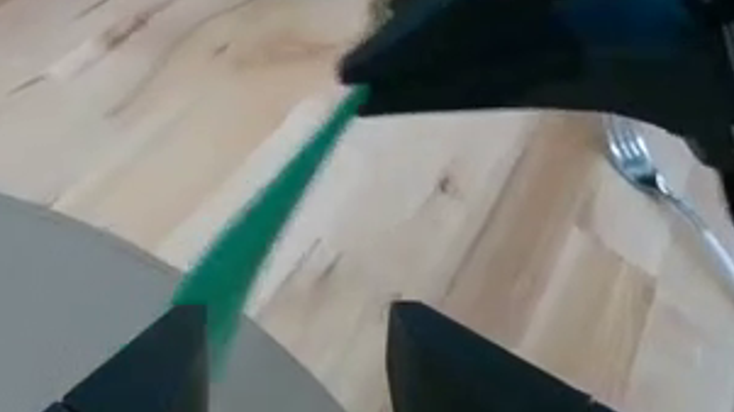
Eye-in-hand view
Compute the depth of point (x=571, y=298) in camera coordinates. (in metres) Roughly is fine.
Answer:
It's 0.35 metres away.
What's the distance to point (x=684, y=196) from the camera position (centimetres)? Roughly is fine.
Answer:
Looks like 43 centimetres.
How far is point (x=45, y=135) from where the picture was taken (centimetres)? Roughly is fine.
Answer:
29 centimetres, roughly.
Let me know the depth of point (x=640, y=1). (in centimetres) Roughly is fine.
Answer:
It's roughly 18 centimetres from the lens.
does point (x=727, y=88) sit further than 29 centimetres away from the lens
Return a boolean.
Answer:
false
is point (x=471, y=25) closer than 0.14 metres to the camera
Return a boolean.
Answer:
false
